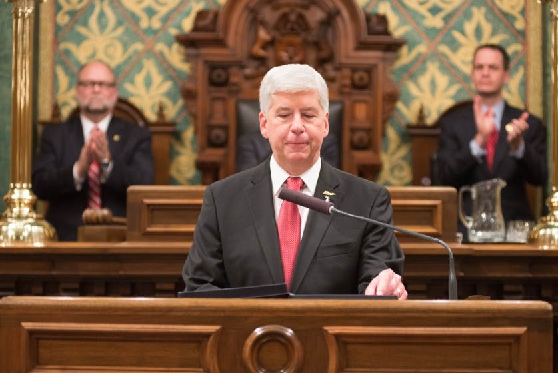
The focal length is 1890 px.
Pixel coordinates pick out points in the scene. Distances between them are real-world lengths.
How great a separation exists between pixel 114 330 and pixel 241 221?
157cm

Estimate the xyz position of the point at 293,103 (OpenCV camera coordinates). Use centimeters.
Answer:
(4, -23, 522)

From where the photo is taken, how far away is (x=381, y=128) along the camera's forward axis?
11.4 meters

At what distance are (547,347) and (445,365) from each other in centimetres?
21

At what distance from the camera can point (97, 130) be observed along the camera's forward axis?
898 cm

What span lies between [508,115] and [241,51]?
1773 millimetres

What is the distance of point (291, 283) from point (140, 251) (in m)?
2.34

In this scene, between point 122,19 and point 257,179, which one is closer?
point 257,179

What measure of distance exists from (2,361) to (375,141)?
775cm

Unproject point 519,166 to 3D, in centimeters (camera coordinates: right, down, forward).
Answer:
(128, -11, 1005)

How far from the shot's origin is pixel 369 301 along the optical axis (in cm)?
373

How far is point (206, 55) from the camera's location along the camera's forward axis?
11.5 m

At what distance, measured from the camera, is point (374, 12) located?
1165 cm

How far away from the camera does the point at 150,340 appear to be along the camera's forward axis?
370cm

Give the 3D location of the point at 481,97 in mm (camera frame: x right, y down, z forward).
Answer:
(1088, -478, 10194)

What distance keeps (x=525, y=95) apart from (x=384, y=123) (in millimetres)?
909

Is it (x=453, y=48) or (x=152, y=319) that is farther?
(x=453, y=48)

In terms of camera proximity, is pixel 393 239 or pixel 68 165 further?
pixel 68 165

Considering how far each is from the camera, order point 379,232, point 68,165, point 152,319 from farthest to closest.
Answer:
point 68,165
point 379,232
point 152,319

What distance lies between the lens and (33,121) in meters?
11.4

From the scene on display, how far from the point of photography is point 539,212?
11445mm

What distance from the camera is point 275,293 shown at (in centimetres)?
404

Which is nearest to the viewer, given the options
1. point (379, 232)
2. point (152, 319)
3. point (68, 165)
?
point (152, 319)
